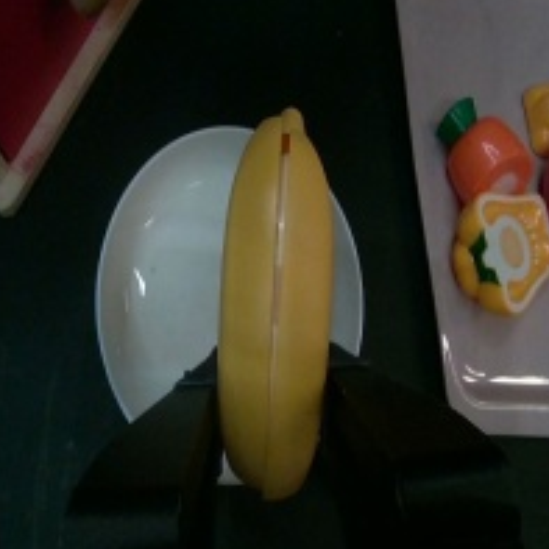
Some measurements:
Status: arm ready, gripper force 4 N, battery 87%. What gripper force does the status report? The reported gripper force is 4 N.
How far from the point @ column 165, row 271 is the point @ column 455, row 355? Give it in centimeters. A rough figure will do. Number only. 15
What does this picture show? A gripper holds a toy banana above a white oval plate on a dark surface, with a tray of toy food to the right.
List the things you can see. Toy banana, white plate, light tray, toy vegetables, red board-like object with a pale edge, black gripper.
How far into the scene is the point @ column 165, row 271, counting from the camera? Give it in centimeters. A rough figure will do. Number only. 21
Seen from the camera, which is farther off, the surface at column 438, row 62 or the surface at column 319, row 542? surface at column 438, row 62
which of the point @ column 455, row 355 and the surface at column 542, row 32 does the camera see from farther away surface at column 542, row 32
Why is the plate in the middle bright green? It isn't green; it's white.
